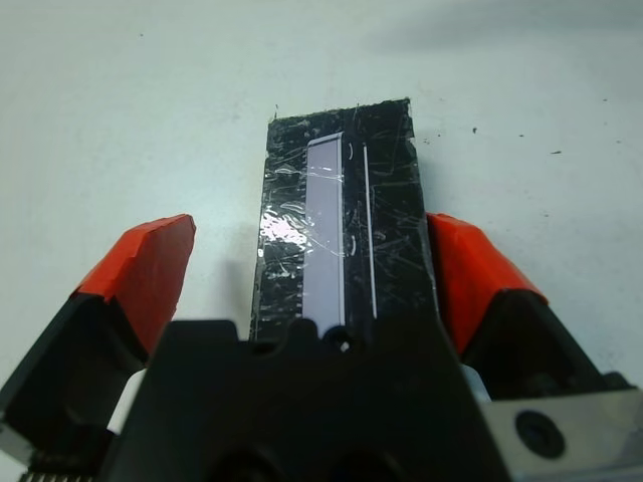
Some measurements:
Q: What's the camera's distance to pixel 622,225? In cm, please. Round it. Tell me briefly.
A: Pixel 622,225 appears at a camera distance of 10 cm.
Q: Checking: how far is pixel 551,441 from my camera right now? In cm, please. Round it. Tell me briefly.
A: From where the picture was taken, pixel 551,441 is about 5 cm away.
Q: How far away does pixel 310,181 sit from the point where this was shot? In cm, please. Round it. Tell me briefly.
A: Pixel 310,181 appears at a camera distance of 11 cm.
